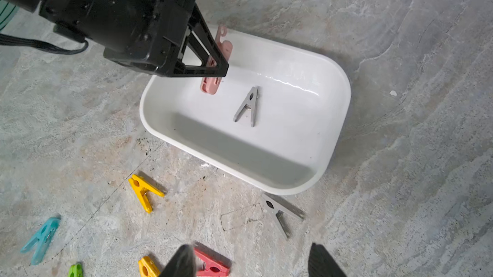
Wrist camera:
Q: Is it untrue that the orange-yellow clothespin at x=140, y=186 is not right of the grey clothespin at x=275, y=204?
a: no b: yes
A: a
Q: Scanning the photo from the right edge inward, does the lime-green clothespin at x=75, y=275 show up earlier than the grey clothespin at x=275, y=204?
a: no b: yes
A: a
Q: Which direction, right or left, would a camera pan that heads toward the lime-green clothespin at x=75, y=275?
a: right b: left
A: b
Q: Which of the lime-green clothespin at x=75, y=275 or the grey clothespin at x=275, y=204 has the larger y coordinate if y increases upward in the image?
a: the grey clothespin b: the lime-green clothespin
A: a
